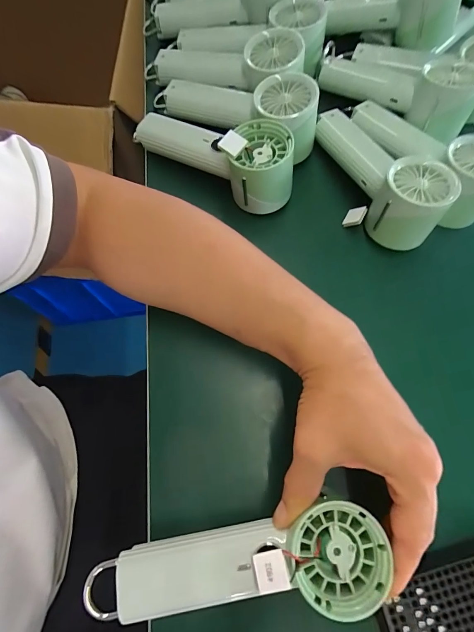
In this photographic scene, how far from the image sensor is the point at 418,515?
19.0cm

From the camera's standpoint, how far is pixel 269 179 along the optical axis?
295 millimetres

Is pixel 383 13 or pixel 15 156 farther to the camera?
pixel 383 13

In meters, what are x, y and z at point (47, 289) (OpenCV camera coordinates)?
(-0.519, -0.072, 0.883)

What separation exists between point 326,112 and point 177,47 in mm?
200

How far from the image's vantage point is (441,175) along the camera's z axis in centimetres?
29.0

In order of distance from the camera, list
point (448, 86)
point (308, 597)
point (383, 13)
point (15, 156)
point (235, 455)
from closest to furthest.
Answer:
point (308, 597) → point (15, 156) → point (235, 455) → point (448, 86) → point (383, 13)

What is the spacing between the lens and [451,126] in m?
0.341

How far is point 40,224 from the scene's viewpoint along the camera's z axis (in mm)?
229

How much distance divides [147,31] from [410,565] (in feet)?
2.062

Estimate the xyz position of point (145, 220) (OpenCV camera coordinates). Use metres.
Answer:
(-0.071, -0.074, 0.250)

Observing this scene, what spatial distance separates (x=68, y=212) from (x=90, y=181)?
0.032 meters

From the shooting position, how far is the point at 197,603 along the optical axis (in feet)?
0.680

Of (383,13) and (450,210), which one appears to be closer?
(450,210)

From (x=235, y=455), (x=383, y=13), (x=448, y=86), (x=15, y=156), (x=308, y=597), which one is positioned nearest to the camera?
(x=308, y=597)

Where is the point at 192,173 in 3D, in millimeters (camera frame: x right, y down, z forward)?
(-50, -158, 357)

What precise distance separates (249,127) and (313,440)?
27.9cm

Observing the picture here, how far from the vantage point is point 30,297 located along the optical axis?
894 millimetres

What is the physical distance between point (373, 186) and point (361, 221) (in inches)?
1.31

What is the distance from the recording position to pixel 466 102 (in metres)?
0.321

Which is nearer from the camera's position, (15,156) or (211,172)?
(15,156)

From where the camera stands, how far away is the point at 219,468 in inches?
11.08
